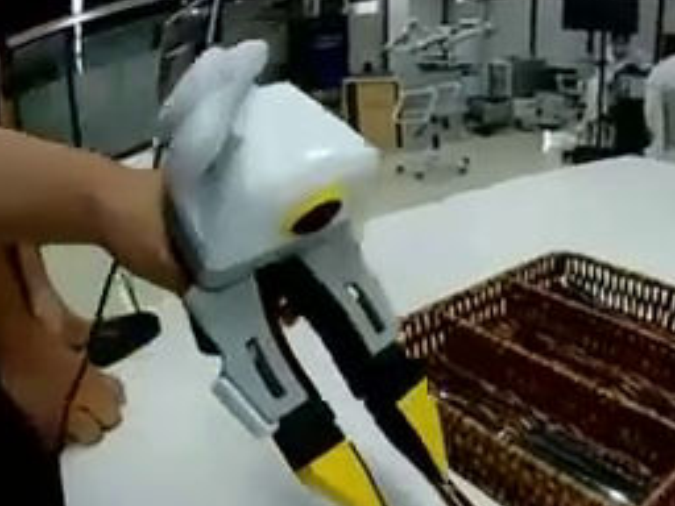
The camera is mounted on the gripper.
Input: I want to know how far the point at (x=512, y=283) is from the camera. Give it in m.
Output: roughly 0.489 m
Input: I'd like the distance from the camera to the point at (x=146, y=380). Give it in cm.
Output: roughly 55.9 cm
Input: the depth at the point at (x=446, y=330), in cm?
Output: roughly 45.5 cm
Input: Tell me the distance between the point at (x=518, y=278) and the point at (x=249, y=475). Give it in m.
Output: roughly 0.298 m
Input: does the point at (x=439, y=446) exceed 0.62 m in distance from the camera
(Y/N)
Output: N
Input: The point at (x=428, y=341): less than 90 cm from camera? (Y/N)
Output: Y
